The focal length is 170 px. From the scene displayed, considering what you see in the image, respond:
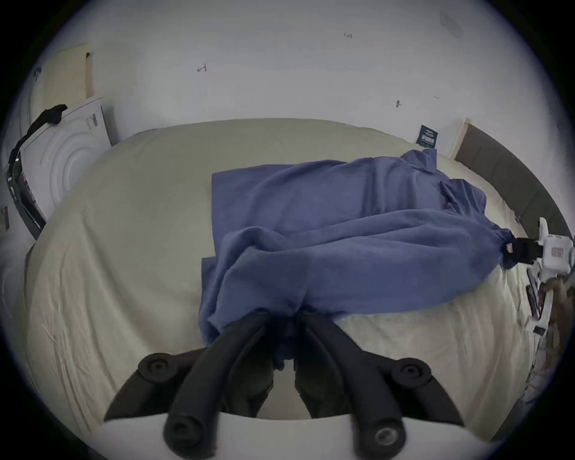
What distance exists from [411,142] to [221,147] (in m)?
1.046

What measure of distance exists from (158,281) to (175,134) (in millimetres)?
600

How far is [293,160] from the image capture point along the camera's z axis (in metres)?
0.297

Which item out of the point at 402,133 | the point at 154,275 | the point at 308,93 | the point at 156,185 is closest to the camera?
the point at 154,275

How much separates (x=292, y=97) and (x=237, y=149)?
0.530 meters

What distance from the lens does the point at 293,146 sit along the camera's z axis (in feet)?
1.152

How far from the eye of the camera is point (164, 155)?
0.314 metres

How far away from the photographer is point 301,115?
0.675 metres

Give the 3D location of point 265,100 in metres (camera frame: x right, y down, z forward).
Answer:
(-0.099, -0.587, 0.615)

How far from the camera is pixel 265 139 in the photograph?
38.5 cm

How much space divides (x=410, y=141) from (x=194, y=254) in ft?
3.807

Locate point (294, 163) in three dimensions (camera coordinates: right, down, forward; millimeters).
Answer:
(11, -121, 289)

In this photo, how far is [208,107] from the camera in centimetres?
60.5

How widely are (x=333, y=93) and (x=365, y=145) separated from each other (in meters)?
0.409

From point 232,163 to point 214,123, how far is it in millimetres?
452

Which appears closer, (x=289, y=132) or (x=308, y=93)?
(x=289, y=132)

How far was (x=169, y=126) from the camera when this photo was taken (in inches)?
24.61

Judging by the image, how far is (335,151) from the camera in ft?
1.156

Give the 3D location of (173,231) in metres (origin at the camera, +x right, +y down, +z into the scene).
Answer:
(-0.129, 0.000, 0.165)

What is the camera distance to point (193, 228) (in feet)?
0.560

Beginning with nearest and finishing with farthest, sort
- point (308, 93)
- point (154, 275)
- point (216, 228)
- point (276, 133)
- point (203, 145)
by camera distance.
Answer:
point (154, 275)
point (216, 228)
point (203, 145)
point (276, 133)
point (308, 93)

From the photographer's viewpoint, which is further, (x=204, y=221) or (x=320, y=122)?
(x=320, y=122)

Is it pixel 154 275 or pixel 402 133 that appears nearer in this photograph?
pixel 154 275
